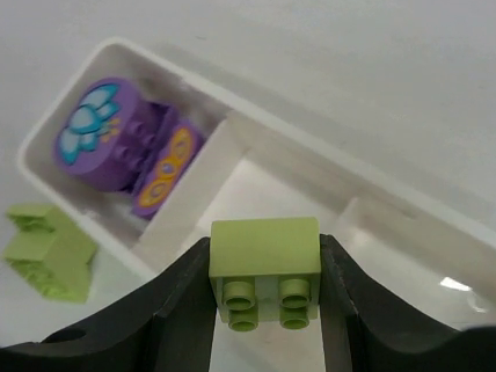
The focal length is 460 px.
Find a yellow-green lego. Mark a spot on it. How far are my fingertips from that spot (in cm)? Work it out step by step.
Where the fingertips would meet: pixel (268, 246), depth ~ 14.9 cm
Yellow-green lego: pixel (265, 260), depth ~ 12.7 cm
Ahead = object depth - fingertip depth = 12.7 - 14.9 = -2.2 cm
Right of the fingertips ~ 0.0 cm
Down from the fingertips ~ 0.1 cm
Straight-line distance = sqrt(ahead**2 + right**2 + down**2) = sqrt((-2.2)**2 + 0.0**2 + 0.1**2) = 2.2 cm
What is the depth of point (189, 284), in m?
0.102
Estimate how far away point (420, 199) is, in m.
0.185
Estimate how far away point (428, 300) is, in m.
0.226
